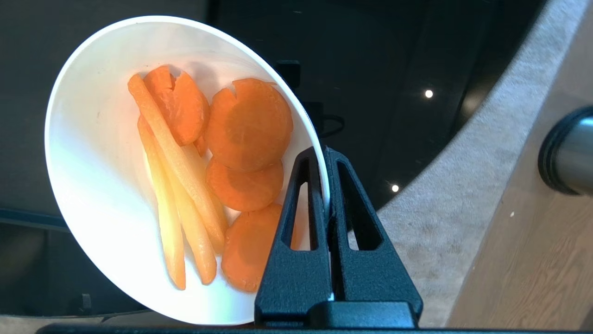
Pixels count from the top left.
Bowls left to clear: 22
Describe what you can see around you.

A white bowl holding round orange carrot slices and pale yellow-orange sticks is at my black gripper fingers. Behind it is a dark, glossy surface with small light reflections. To the right are a grey textured area, a wood-look surface and part of a grey cylindrical object with a dark rim.

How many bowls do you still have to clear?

22 bowls

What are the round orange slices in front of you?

Carrot slices

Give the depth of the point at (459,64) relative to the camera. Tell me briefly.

The point at (459,64) sits 10 inches from the camera.

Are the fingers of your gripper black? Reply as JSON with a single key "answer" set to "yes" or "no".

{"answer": "yes"}

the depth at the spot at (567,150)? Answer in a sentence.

By my estimate, the spot at (567,150) is 28 inches from the camera.

